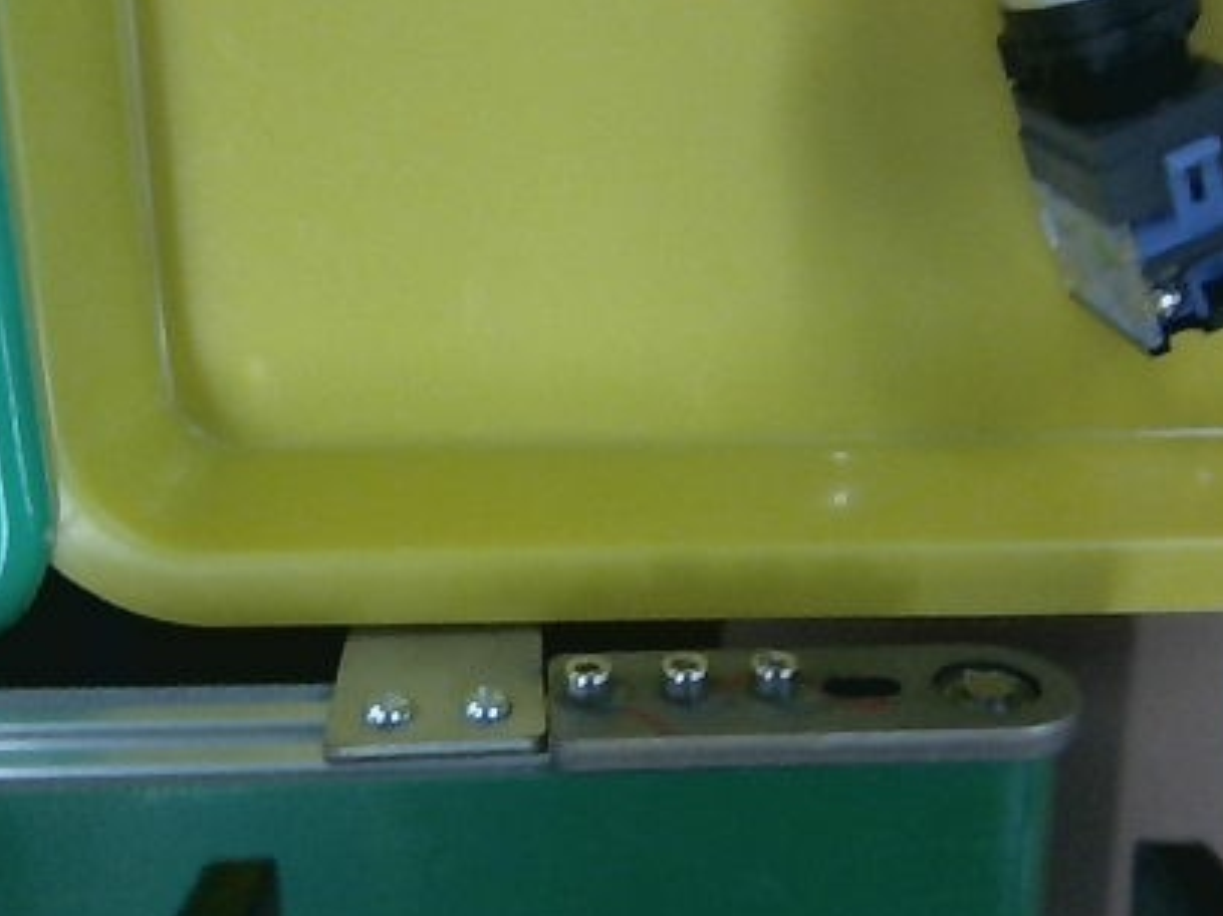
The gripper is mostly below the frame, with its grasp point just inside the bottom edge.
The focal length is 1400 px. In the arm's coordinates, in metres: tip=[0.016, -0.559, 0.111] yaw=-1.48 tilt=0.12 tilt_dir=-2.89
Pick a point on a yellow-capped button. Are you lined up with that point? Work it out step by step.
Yellow-capped button: pixel (1113, 79)
Spot straight below the gripper: (664, 675)
Gap right in the picture ≈ 0.072 m
Gap up in the picture ≈ 0.086 m
Picture right, in the arm's axes = (cos(yaw), sin(yaw)) = (cos(-1.48), sin(-1.48)) = (0.091, -0.996)
Picture up, in the arm's axes = (-sin(yaw), cos(yaw)) = (0.996, 0.091)
Move = gap right × picture right + gap up × picture up = 0.072 × (0.091, -0.996) + 0.086 × (0.996, 0.091) = (0.092, -0.064) m
Goal = tip + move = (0.016, -0.559) + (0.092, -0.064) = (0.108, -0.623) m
Length of the move = √(0.092² + (-0.064)²) = 0.112 m
Lined up (within 0.02 m)? 0.112 ≥ 0.02, so no
